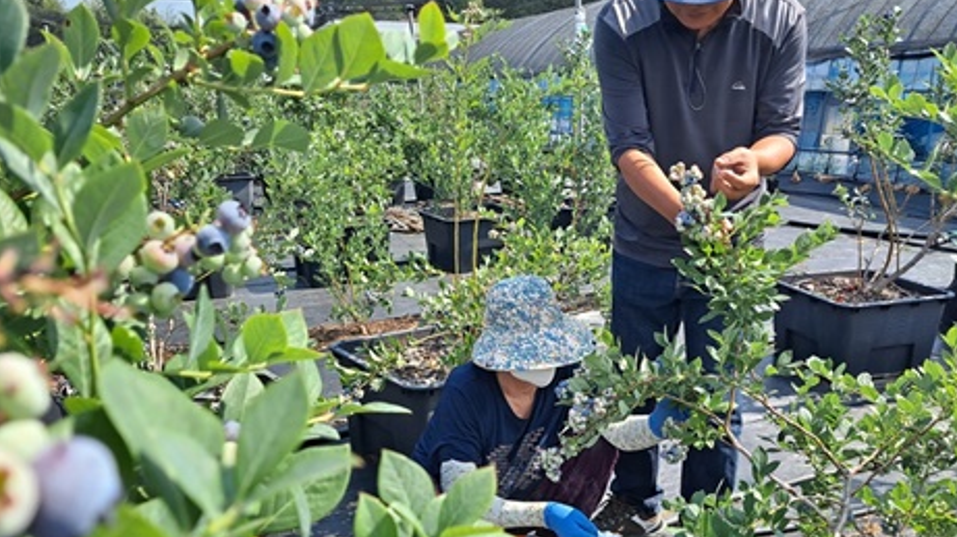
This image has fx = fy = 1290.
Need depth of point <509, 434> from the camera. Give it in m. Just the number.
Answer: 2.83
Do you think point <19, 488> or the blueberry bush @ <906, 461> is closer to the camera?
Answer: point <19, 488>
Please tell me the depth of the black planter container @ <860, 328> as seen from the camera. Give it in m. Just the number.
Answer: 4.39
How much distance separates the camera from point <100, 210> in m? Just the number.
Answer: 1.12
